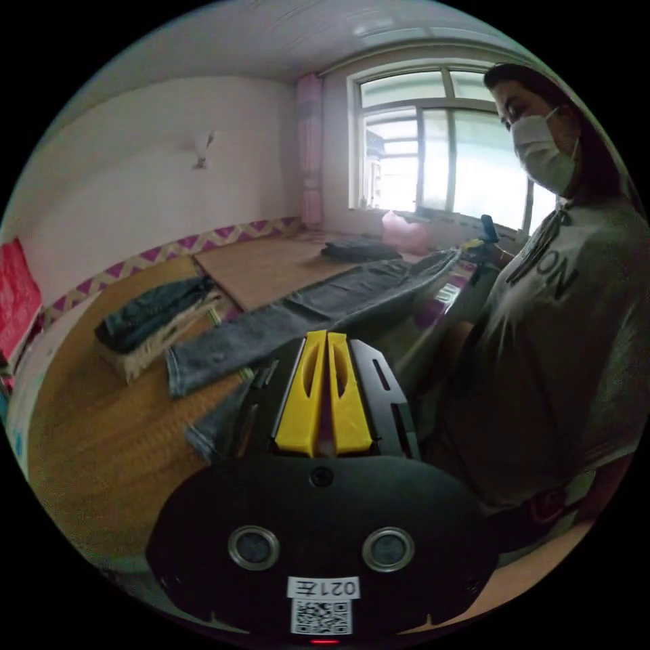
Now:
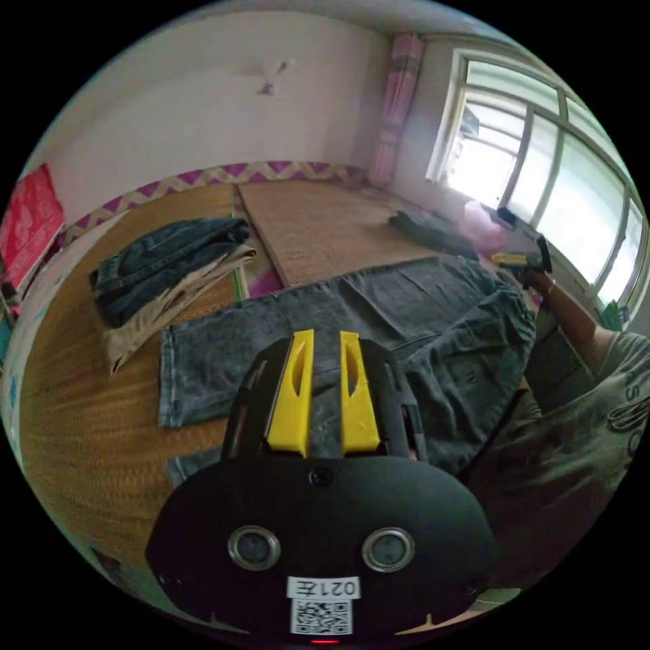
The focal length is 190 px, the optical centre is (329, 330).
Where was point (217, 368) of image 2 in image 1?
[207, 359]
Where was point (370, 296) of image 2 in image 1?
[307, 303]
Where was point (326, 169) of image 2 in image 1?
[266, 226]
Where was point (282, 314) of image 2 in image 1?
[246, 326]
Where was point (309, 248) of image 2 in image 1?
[259, 287]
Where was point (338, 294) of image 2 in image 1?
[284, 307]
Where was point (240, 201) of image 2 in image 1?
[200, 267]
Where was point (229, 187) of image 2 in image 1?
[187, 258]
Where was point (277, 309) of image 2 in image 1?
[242, 324]
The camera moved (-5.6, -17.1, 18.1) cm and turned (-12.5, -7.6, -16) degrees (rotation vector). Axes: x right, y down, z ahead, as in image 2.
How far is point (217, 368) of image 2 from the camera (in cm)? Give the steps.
Match in image 1: (207, 359)
Lens distortion: too large to triangulate
Estimated depth ≈ 29.6 cm
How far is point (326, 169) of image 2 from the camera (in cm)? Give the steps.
Match in image 1: (266, 226)
Lens distortion: too large to triangulate
Estimated depth ≈ 191.2 cm
